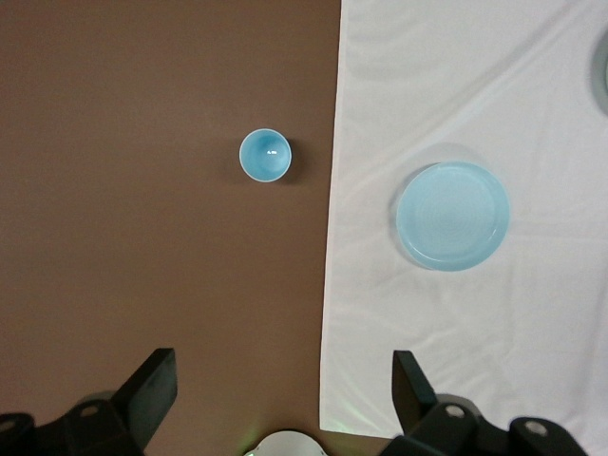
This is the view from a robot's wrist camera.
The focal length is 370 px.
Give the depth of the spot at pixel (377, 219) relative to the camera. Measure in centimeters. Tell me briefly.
Depth: 62.4 centimetres.

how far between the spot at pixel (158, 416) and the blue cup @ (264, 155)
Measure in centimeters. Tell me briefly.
Around 51.2 centimetres, point to point.

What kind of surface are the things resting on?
They rest on a flat brown surface that is partly covered by a white cloth.

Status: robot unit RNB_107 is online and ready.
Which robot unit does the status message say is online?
RNB_107

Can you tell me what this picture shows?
A view from above shows a small light blue cup on a brown surface and a light blue plate on a white cloth, with two black gripper fingers at the bottom edge.

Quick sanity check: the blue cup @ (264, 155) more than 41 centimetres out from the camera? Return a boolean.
True

